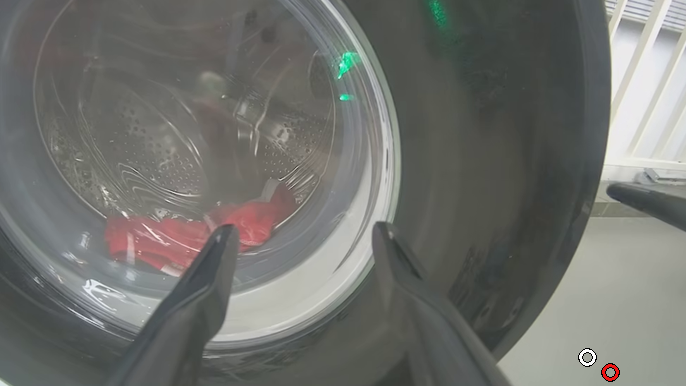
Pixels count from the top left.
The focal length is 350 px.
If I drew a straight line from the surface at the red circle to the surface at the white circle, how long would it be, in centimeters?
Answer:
The 3D distance between the surface at the red circle and the surface at the white circle comes to 4.4 cm.
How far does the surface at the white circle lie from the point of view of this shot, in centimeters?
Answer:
In this image, the depth of the surface at the white circle is roughly 78.2 cm.
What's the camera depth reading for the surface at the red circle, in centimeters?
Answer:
The surface at the red circle lies at roughly 75.4 cm from the camera.
